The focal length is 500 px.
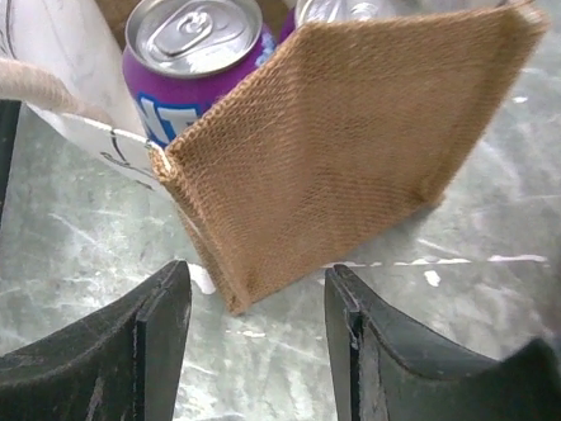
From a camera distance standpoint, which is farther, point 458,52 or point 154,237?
point 154,237

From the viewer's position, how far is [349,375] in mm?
108

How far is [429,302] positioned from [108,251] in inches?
7.28

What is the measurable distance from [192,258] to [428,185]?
5.40 inches

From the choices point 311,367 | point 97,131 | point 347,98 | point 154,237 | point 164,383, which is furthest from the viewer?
point 154,237

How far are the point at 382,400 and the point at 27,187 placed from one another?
0.292 metres

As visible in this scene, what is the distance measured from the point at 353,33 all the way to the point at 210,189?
6.6 centimetres

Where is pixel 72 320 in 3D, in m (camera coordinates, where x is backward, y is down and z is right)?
(-0.279, 0.062, -0.117)

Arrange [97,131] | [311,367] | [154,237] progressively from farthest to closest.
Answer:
[154,237]
[311,367]
[97,131]

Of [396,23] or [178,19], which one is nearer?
[396,23]

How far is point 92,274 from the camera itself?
0.288 meters

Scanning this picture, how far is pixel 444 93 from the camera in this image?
186 millimetres

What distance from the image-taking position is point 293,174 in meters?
0.203

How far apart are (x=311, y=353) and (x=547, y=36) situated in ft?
0.830

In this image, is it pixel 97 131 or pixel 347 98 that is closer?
pixel 97 131

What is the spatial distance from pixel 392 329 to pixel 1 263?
27.4cm

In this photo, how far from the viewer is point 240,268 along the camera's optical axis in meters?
0.242

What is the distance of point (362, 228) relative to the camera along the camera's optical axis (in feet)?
0.898

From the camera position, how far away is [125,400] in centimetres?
8.1

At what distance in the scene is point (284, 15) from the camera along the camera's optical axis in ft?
1.097

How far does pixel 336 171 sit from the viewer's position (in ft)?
0.744

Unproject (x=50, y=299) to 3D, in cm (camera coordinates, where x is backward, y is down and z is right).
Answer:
(-28.4, 5.1, -13.2)

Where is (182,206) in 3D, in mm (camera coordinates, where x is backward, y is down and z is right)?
(-149, -1, -29)
